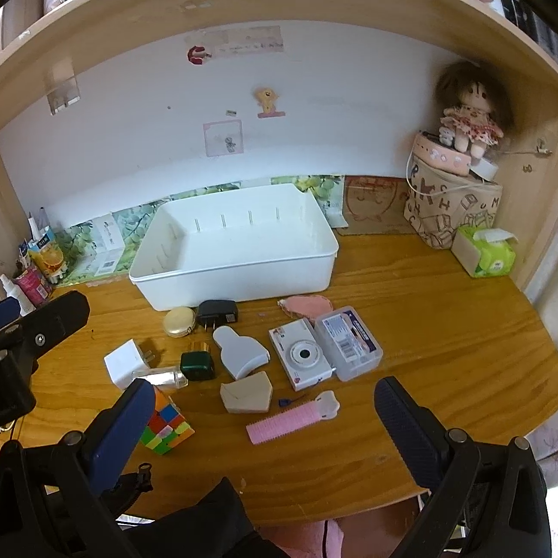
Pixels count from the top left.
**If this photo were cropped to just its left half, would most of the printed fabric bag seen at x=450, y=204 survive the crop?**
no

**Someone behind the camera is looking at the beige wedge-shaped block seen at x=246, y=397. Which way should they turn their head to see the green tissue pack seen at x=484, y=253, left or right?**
right

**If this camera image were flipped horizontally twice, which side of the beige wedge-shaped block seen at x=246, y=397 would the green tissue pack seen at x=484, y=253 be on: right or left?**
right

